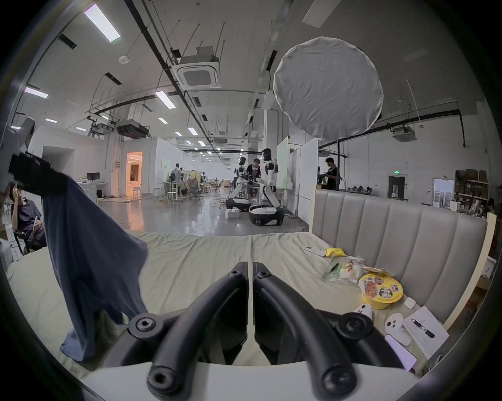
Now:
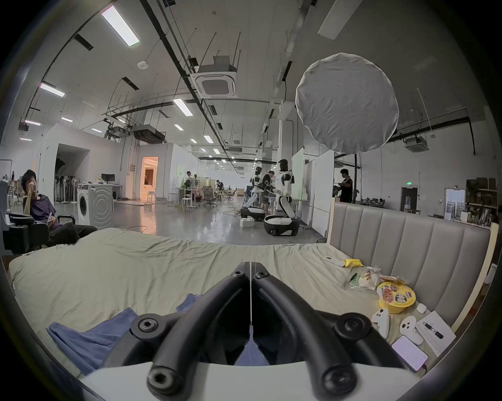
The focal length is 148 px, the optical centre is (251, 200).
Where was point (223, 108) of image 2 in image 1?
[207, 99]
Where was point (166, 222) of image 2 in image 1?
[153, 218]
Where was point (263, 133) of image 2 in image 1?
[248, 124]
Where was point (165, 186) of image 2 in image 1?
[150, 181]
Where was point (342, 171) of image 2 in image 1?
[327, 159]
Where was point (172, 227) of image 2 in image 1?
[159, 222]
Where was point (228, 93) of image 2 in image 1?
[210, 84]
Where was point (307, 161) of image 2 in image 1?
[291, 150]
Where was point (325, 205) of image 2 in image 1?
[309, 193]
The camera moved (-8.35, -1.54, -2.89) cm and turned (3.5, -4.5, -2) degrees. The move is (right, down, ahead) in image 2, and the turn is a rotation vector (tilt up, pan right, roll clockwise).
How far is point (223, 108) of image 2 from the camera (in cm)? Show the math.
Match in image 1: (207, 99)
Lens distortion: too large to triangulate
Estimated depth ≈ 606.3 cm
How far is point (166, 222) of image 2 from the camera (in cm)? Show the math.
Match in image 1: (153, 218)
Lens distortion: too large to triangulate
Estimated depth ≈ 334.7 cm
